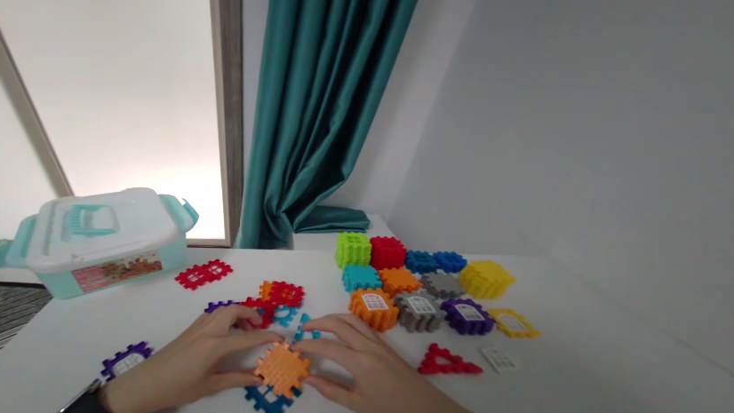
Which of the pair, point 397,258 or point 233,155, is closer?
point 397,258

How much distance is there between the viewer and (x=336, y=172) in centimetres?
101.3

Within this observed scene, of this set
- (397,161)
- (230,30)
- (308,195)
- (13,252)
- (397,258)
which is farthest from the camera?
(397,161)

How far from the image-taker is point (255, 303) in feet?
1.328

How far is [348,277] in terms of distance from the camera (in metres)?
0.486

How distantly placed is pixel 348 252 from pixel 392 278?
0.279 ft

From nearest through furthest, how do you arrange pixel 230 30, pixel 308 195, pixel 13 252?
pixel 13 252 → pixel 230 30 → pixel 308 195

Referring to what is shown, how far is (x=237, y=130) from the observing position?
2.939ft

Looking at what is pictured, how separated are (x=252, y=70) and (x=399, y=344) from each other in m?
0.976

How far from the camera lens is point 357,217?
1163mm

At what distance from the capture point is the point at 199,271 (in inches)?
17.05

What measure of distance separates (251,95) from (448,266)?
2.762 feet

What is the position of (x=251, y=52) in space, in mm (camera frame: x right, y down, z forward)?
(-339, -638, 755)

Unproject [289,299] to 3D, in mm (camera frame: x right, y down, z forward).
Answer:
(-119, 194, 434)

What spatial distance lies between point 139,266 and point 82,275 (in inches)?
3.01

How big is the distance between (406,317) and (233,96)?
3.012 ft

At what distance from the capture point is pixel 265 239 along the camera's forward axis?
1.187 metres

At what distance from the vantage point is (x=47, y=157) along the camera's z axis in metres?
0.764

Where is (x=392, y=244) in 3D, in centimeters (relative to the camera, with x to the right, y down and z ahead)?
(3.9, 9.0, 54.8)

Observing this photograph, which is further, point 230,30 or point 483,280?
point 230,30

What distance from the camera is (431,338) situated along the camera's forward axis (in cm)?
45.0

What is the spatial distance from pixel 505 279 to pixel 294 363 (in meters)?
0.381
